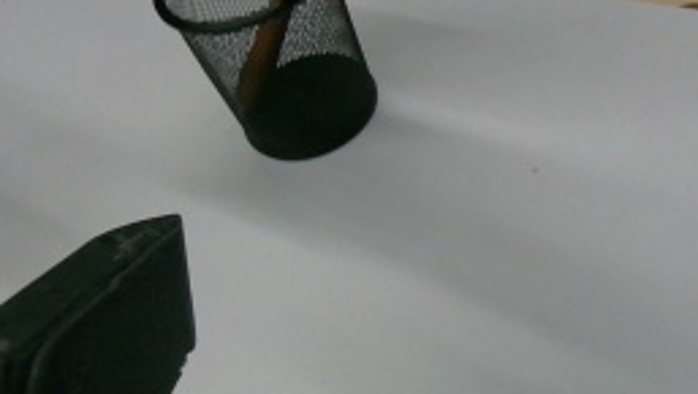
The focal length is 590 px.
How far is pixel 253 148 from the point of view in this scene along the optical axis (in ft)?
1.15

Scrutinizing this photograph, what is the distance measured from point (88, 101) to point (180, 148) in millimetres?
98

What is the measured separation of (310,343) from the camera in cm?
27.0

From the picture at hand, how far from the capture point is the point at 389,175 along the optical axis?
313 mm

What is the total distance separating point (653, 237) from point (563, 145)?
0.219ft

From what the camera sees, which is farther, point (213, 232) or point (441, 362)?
point (213, 232)

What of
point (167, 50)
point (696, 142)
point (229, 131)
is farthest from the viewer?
point (167, 50)

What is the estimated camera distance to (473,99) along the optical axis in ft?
1.07

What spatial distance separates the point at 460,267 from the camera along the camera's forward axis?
26.9 centimetres

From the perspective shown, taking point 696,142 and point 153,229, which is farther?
point 696,142

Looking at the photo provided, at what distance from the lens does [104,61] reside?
0.45m

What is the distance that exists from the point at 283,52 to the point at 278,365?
0.467ft

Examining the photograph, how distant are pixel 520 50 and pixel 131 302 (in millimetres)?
309

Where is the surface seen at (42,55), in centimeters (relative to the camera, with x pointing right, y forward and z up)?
(-22.8, 47.2, 10.6)

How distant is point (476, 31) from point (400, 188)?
0.404 feet

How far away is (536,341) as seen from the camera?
0.24 metres

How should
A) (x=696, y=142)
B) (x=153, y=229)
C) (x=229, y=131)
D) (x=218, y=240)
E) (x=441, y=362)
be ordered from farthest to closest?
1. (x=229, y=131)
2. (x=218, y=240)
3. (x=696, y=142)
4. (x=441, y=362)
5. (x=153, y=229)

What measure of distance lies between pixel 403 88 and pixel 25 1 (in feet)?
1.20

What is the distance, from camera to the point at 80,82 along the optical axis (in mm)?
439

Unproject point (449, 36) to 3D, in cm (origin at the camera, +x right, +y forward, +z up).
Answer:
(6.3, 36.3, 10.0)

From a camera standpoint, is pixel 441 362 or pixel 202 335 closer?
pixel 441 362

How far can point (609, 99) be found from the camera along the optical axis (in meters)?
0.30

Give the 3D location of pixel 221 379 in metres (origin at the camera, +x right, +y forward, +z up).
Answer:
(-0.056, 0.273, -0.082)
